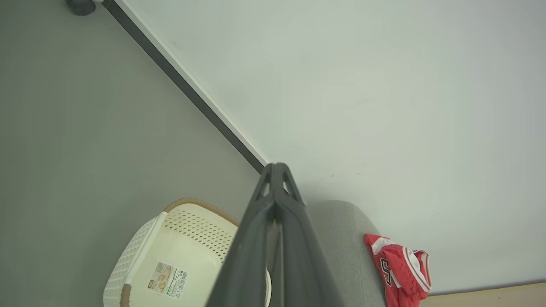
farther item, the spot at <465, 21> vs the spot at <454, 194> ... the spot at <454, 194>
Euclidean distance the spot at <389, 11> to the spot at <215, 235> ... 26.9 inches
the spot at <215, 235> camera depth ... 20.1 inches
Euclidean the spot at <83, 267>–the spot at <465, 21> ... 37.6 inches
the spot at <389, 11> depth value ... 18.6 inches
closest between the spot at <83, 267> and the spot at <224, 189> ... the spot at <83, 267>
depth of the spot at <413, 244> ... 40.0 inches
